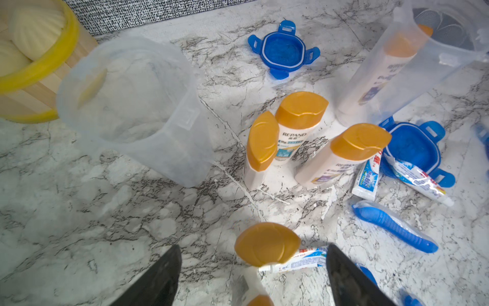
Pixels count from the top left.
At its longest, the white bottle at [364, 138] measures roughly 11 cm.
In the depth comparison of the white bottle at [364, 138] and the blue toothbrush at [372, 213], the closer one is the white bottle.
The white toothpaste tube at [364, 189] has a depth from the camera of 23 cm.
